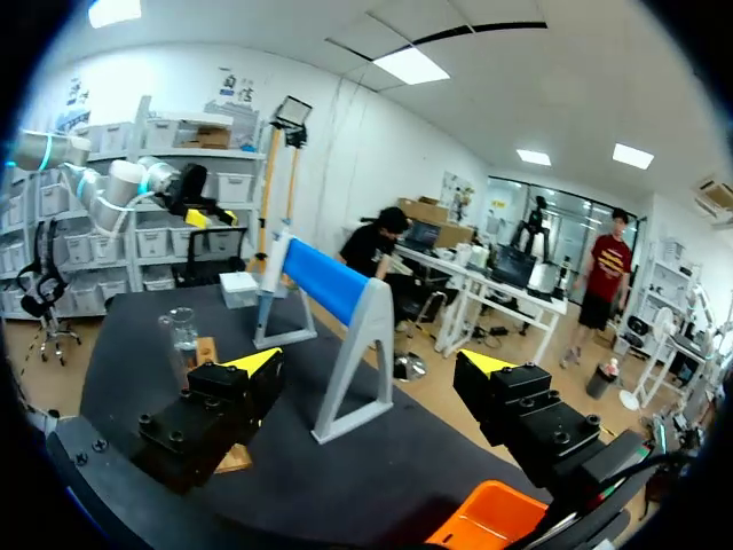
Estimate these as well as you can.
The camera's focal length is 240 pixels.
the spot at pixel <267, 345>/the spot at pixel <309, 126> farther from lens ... spot at pixel <309, 126>
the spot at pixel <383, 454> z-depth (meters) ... 0.30
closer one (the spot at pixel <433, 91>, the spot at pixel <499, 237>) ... spot at pixel <433, 91>
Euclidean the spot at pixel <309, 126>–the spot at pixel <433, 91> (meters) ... 1.59
